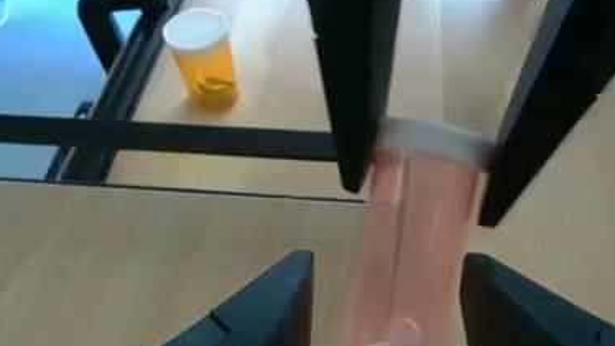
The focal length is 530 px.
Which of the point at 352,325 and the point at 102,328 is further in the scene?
the point at 102,328

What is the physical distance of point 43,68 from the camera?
1723 mm

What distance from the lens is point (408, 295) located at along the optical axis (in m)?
0.112

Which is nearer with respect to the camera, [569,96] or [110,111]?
[569,96]

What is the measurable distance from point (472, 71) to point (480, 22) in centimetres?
6.8

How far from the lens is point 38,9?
1.921m

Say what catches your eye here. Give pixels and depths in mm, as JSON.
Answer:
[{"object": "black shelf post", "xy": [129, 65], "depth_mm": 432}, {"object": "orange bottle", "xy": [203, 56], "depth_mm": 375}]

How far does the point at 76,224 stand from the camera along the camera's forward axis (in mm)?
182

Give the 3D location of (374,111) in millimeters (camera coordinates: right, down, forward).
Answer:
(14, -13, 113)

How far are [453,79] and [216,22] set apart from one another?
0.628 feet

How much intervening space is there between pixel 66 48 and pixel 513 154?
6.237 feet

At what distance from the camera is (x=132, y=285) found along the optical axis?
16.7cm

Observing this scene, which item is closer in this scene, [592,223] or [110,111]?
[592,223]

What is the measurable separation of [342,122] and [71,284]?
0.108m

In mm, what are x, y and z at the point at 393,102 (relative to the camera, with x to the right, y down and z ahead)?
(68, -55, 416)

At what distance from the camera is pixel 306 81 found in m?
0.435

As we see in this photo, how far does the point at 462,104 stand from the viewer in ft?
1.350

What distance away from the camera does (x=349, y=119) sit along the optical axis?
0.111 metres
